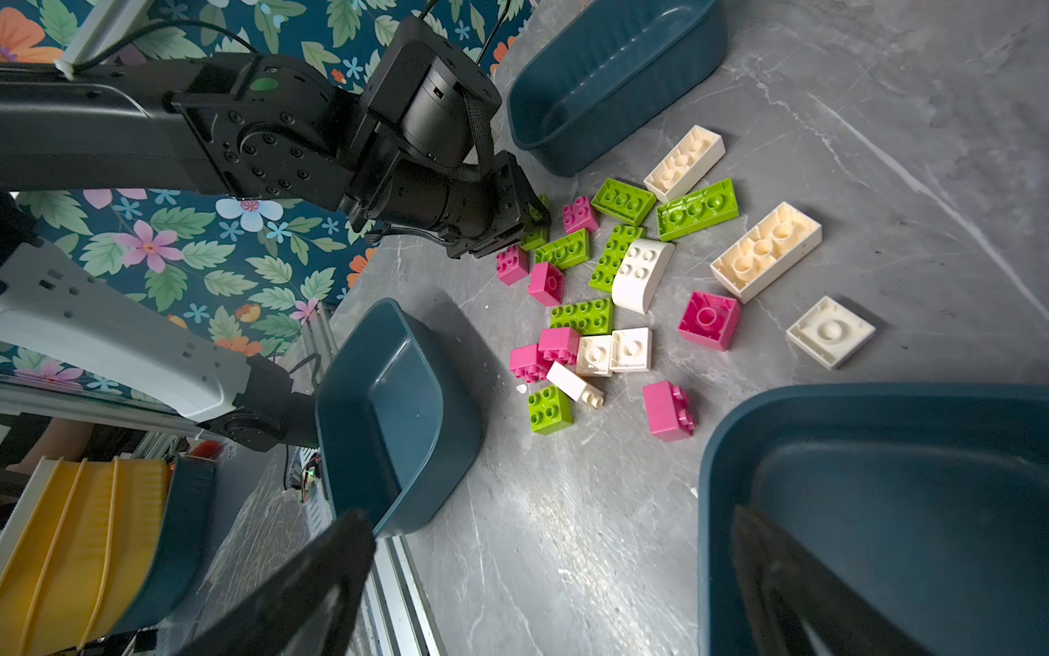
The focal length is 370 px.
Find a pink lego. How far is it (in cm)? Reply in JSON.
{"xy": [672, 425], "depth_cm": 23.8}
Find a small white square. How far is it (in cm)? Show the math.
Position in the image: (828, 331)
Edge pixels: (812, 356), (846, 309)
Size in the image = √((846 - 812)² + (356 - 309)²) = 58 px
True size ≈ 3.4 cm
Distance = focal length · true size / size in the image = 370 · 3.4 / 58 = 21.7 cm
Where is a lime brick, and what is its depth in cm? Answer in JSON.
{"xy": [705, 208], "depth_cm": 31.4}
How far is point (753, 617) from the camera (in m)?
0.08
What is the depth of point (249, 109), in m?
0.20
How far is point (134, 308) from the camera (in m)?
0.33
